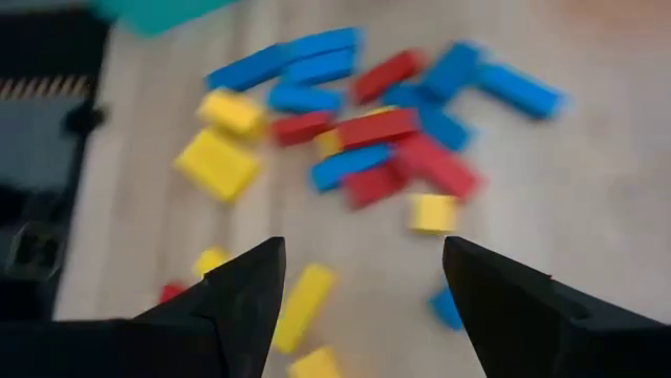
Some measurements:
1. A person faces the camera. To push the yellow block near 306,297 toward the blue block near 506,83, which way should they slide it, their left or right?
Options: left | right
left
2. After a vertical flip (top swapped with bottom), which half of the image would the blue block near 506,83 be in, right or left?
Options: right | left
right
